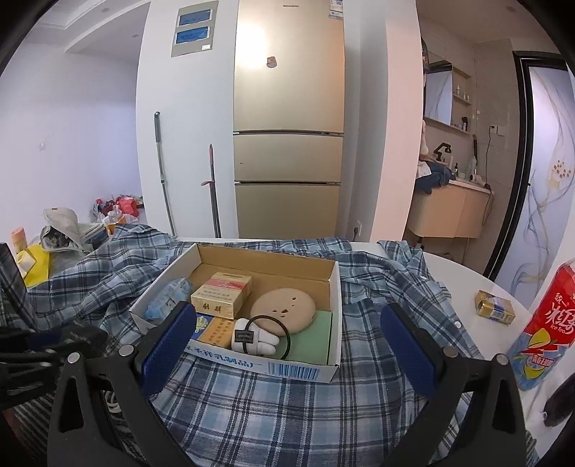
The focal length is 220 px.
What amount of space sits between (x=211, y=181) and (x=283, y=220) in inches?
19.14

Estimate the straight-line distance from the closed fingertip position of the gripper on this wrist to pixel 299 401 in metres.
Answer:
0.131

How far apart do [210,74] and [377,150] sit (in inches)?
49.21

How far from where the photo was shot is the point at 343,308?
0.300 m

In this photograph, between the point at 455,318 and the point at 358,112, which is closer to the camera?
the point at 455,318

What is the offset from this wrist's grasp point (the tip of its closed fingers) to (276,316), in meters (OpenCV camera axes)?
(-0.013, 0.055, 0.125)

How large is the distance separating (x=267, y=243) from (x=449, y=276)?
0.397m

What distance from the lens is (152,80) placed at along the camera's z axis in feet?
3.676

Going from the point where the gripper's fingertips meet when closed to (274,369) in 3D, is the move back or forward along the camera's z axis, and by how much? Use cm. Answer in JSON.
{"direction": "forward", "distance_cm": 6.1}

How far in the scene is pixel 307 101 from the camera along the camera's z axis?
0.873m

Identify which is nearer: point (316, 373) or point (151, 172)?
point (316, 373)

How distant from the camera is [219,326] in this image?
23.2 centimetres

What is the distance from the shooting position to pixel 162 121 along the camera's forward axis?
129.7 cm

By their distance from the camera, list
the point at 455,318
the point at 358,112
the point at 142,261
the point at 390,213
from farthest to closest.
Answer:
1. the point at 358,112
2. the point at 390,213
3. the point at 142,261
4. the point at 455,318

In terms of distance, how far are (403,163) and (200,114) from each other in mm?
1371

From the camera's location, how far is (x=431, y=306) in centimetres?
23.5

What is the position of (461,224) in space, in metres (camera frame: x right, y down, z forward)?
(1.286, -0.112, 1.250)

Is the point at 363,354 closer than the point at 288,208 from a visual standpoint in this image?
Yes

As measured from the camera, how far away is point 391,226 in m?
1.264

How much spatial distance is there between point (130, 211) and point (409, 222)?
10.058ft

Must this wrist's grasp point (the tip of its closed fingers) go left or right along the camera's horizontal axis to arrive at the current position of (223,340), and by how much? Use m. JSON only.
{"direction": "left", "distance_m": 0.069}

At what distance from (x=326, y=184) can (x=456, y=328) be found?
0.947 metres

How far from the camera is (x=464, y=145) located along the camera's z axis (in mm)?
1352

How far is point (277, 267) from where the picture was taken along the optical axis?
35.4cm

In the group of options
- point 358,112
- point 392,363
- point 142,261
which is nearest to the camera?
point 392,363

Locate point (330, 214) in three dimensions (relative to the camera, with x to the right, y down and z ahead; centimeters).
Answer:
(22.7, -13.1, 112.8)

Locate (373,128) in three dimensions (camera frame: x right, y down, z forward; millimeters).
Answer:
(531, -678, 1146)
